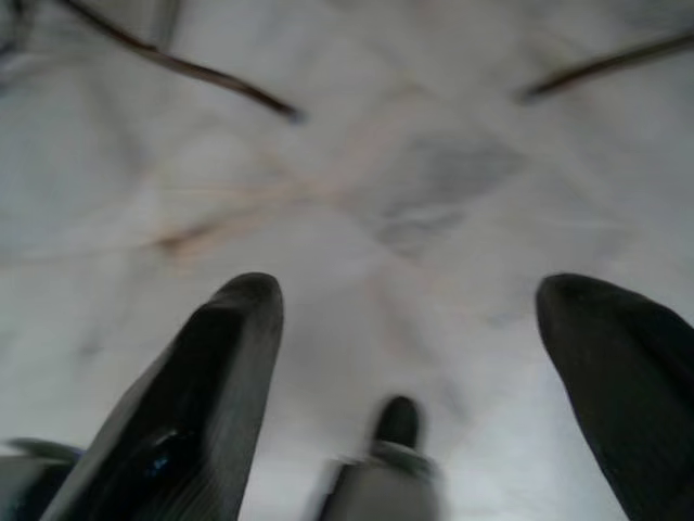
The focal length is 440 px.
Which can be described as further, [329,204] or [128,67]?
[128,67]

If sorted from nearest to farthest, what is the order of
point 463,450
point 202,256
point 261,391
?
point 261,391 < point 463,450 < point 202,256

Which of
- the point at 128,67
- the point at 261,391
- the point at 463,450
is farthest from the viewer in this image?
the point at 128,67

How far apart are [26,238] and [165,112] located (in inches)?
13.78

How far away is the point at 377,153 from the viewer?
0.783 m

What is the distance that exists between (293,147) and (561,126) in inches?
19.04

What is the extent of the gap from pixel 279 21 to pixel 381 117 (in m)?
0.283

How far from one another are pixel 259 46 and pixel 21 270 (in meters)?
0.611

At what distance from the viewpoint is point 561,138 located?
2.574ft

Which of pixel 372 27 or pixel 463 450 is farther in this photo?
pixel 372 27

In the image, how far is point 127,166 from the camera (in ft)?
2.674

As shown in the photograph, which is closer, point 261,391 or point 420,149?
point 261,391

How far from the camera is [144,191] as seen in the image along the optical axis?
802mm

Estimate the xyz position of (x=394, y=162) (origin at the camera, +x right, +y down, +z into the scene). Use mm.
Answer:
(83, -170, 780)

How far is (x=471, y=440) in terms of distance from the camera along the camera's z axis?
613mm

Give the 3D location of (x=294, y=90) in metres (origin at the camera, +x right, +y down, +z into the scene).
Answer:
(-0.099, -0.309, 0.810)

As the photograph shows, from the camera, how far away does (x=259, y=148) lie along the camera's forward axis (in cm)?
79.6

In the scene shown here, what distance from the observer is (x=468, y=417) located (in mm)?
621

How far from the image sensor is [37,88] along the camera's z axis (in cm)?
87.4

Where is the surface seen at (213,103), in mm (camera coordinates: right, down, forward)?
(-252, -289, 819)

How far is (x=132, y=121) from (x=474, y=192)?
651 mm

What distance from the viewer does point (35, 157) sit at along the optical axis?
0.844 metres

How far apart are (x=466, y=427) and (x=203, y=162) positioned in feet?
2.047
